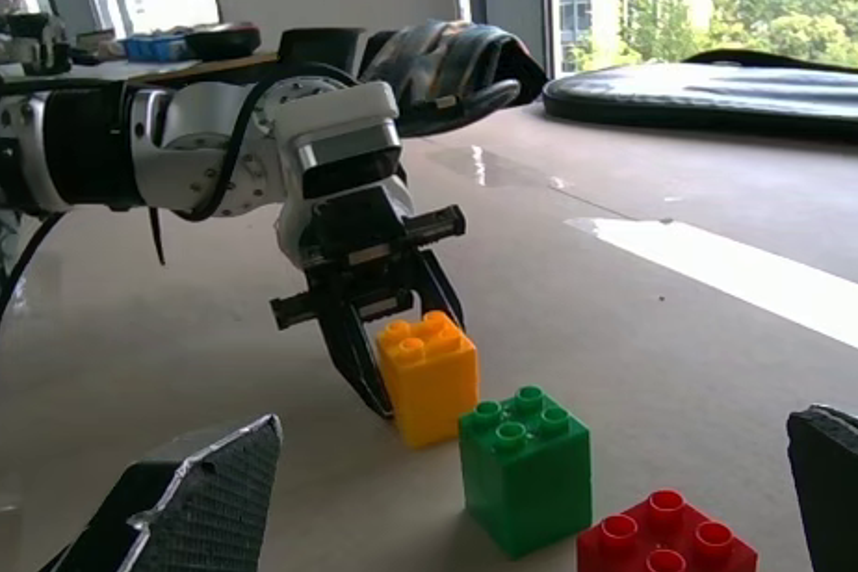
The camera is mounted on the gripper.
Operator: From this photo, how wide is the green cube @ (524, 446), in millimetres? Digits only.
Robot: 41
